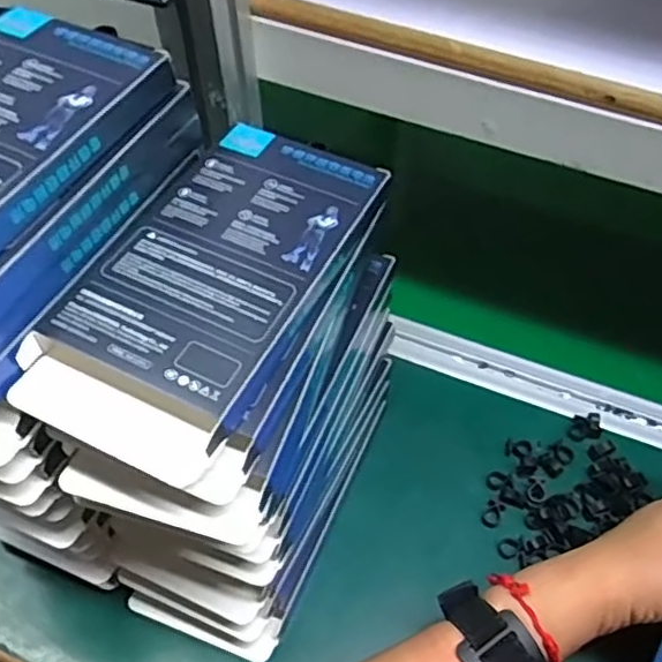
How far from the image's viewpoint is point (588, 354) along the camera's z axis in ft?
1.855

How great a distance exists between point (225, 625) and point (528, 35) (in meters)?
0.454

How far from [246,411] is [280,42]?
257mm

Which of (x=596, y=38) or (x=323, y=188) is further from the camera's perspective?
(x=596, y=38)

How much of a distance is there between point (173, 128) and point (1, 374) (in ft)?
0.508

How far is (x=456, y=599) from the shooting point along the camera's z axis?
0.372m

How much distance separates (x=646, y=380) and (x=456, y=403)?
0.540 ft

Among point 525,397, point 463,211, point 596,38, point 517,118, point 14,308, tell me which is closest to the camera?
point 14,308

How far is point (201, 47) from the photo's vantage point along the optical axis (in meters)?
0.431

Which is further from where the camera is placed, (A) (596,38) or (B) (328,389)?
(A) (596,38)

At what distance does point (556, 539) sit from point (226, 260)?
0.276 m

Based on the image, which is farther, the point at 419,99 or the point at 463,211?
the point at 463,211

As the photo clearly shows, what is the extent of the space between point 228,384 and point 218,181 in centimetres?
12.5

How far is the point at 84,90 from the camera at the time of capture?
0.333m

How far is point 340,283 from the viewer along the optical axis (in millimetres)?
364

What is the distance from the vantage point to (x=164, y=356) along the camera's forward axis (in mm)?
310

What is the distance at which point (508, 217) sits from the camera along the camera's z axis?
2.453 ft

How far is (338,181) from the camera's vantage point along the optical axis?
1.222 ft

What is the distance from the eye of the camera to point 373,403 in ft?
1.560

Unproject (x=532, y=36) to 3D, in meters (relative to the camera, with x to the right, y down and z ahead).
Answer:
(0.147, -0.213, 0.519)

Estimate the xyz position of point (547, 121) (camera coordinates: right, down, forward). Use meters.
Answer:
(0.126, -0.121, 0.408)

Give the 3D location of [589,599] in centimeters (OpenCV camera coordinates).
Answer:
(13.2, 13.7, 33.7)

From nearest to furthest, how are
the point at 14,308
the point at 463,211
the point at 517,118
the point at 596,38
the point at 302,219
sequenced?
the point at 14,308
the point at 302,219
the point at 517,118
the point at 596,38
the point at 463,211
